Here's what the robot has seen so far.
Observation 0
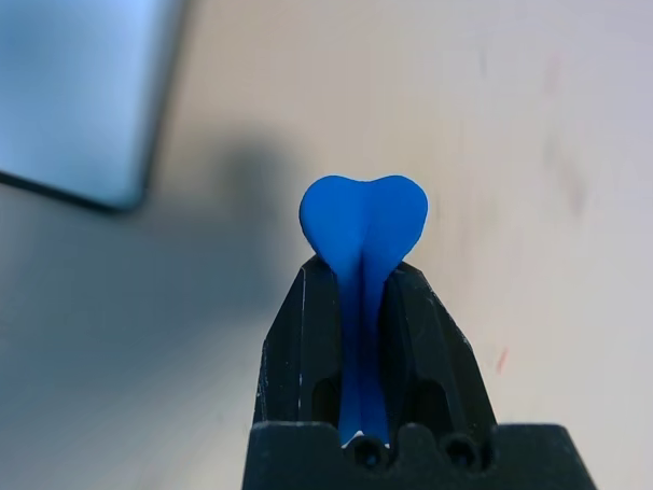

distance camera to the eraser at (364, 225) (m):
0.102
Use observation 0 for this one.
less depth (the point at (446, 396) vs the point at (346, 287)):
point at (446, 396)
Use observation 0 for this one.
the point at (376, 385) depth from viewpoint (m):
0.104
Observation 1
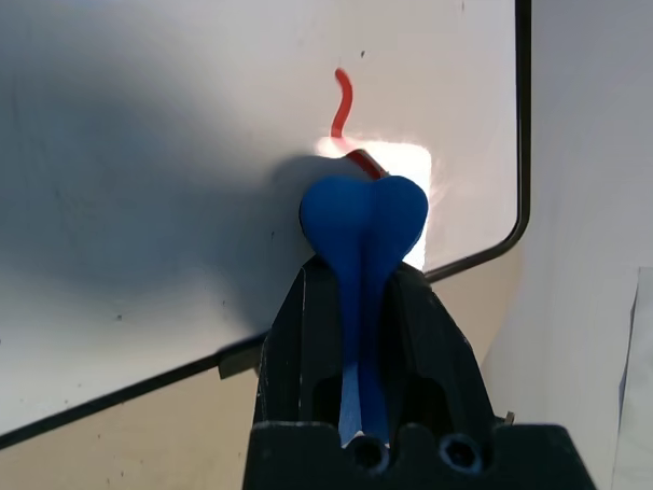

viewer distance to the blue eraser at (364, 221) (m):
0.105
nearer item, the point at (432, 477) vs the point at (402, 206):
point at (432, 477)
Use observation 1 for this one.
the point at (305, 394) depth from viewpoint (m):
0.073
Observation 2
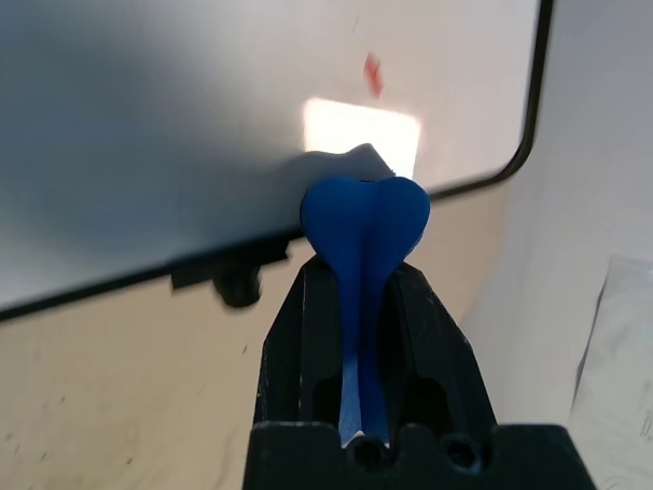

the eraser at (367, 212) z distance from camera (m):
0.106
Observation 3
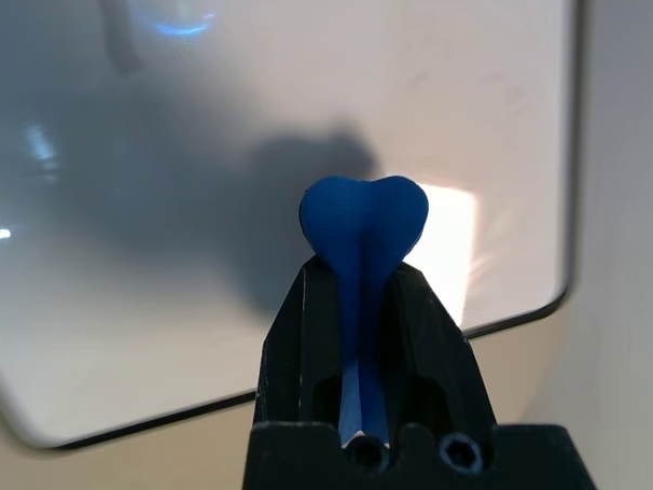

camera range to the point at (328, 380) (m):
0.076
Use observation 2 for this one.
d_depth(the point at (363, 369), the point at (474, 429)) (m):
0.035
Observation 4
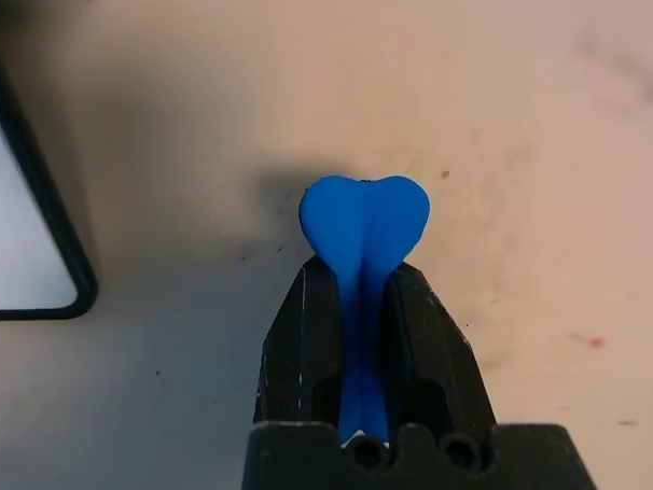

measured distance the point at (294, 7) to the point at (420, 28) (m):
0.042
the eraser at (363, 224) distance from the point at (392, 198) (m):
0.010
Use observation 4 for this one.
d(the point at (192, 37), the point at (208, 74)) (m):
0.013
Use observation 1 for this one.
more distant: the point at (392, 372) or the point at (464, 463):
point at (392, 372)
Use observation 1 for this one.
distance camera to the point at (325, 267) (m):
0.104
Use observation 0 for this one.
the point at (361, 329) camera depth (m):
0.104
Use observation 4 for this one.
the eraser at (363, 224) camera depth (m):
0.104
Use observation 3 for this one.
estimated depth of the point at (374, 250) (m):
0.105
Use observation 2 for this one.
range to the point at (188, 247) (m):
0.107
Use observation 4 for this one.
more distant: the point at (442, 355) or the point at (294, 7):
point at (294, 7)
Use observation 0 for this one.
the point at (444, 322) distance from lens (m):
0.089
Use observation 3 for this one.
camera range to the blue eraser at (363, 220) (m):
0.106
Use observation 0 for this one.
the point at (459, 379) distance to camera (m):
0.078
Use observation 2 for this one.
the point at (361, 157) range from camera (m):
0.111
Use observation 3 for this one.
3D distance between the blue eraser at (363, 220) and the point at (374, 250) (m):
0.008
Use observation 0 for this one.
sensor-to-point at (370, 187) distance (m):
0.103
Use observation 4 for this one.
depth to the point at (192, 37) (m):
0.136
